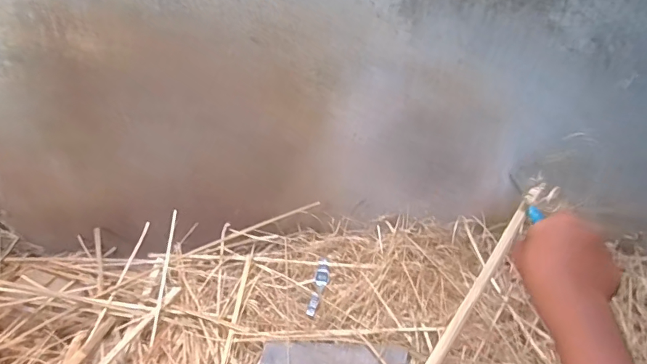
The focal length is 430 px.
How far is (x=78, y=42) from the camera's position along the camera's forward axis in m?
0.912

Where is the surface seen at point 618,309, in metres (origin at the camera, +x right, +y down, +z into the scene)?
(0.626, 0.270, 0.903)

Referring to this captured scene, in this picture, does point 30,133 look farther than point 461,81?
Yes

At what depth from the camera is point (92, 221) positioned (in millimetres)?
1183

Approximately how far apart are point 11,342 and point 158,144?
54.8 cm

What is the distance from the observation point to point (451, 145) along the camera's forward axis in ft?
3.235

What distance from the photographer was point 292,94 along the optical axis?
0.952 metres

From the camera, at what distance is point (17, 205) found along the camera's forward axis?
118.7 centimetres

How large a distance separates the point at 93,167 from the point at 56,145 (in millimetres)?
99

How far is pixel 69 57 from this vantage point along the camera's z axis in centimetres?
93.6

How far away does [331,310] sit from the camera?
2.948 ft

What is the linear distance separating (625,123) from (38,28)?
1.267 m

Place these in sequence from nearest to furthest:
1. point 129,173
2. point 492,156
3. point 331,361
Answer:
point 331,361 → point 492,156 → point 129,173

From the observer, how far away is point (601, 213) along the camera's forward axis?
1050 millimetres

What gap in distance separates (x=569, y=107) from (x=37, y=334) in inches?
49.71

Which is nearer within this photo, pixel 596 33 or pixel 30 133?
pixel 596 33

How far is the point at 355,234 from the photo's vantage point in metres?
1.083

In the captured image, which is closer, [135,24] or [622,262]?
[135,24]

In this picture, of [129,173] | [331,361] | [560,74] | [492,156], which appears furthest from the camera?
[129,173]

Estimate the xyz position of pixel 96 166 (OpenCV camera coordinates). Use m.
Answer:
(-0.587, -0.039, 1.099)

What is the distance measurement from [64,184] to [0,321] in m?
0.354

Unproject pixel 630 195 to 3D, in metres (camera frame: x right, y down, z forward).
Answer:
(0.728, 0.033, 1.008)

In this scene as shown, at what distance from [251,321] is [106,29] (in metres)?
0.687
